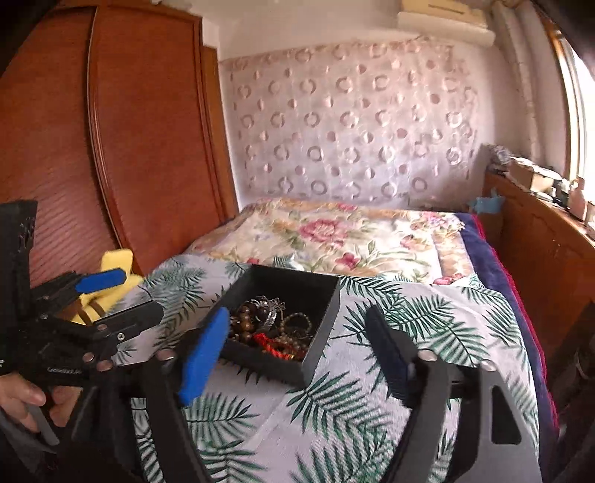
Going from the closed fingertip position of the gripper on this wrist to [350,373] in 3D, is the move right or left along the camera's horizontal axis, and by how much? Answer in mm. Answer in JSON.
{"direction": "right", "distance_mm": 57}

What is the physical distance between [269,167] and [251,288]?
6.658ft

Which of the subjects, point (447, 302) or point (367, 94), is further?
point (367, 94)

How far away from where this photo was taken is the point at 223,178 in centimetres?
141.1

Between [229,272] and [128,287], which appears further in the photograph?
[128,287]

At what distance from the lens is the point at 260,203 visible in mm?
1463

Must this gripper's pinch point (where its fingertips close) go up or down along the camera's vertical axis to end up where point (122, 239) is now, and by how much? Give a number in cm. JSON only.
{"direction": "up", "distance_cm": 8.4}

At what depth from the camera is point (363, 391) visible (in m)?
0.196

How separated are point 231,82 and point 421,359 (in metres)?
2.505

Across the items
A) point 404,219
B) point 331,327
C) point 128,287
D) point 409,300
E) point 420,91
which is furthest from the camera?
point 420,91

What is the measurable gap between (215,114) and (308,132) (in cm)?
91.7

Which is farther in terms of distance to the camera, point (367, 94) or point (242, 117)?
point (242, 117)

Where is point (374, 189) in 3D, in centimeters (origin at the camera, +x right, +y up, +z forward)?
(70.2, 55.1, 193.0)

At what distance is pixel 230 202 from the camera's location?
5.515 feet

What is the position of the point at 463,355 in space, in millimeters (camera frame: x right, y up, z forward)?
(200, -125, 198)

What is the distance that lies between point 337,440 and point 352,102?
2072 mm

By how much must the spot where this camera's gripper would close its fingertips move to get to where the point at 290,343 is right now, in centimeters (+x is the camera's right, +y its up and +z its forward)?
(-0.7, -6.7, 11.2)

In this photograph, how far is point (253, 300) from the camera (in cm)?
30.7

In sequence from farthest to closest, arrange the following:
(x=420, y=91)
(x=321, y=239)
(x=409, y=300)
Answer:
(x=420, y=91) → (x=321, y=239) → (x=409, y=300)

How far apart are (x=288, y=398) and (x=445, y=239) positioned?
1.075m

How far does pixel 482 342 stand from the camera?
0.202 m

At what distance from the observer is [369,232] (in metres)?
1.107

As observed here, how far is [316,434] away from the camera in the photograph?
0.161 meters

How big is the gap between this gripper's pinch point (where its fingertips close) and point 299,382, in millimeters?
117

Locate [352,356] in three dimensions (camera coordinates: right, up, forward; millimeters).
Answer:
(64, -120, 236)

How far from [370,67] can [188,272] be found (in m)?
2.012

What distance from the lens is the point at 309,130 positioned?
1.840 meters
